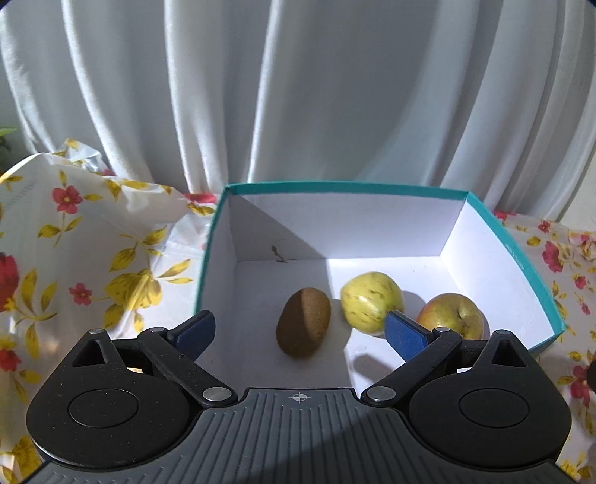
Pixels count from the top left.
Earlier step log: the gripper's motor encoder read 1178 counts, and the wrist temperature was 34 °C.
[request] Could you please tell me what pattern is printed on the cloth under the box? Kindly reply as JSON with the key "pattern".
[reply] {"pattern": "floral"}
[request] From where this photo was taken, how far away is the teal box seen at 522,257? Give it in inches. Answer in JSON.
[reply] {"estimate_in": 8.2}
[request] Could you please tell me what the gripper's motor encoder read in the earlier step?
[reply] 1178 counts
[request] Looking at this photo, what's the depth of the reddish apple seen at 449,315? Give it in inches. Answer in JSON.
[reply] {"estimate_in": 8.6}
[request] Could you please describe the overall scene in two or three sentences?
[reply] An open white box with a teal rim sits on a flowered cloth in front of a pale draped curtain. Inside it are a brown kiwi and two apple-like fruits, one yellow-green and one with a reddish tint. A black two-fingered gripper reaches in from the bottom of the view.
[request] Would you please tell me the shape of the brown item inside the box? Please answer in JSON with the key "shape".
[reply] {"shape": "oval"}
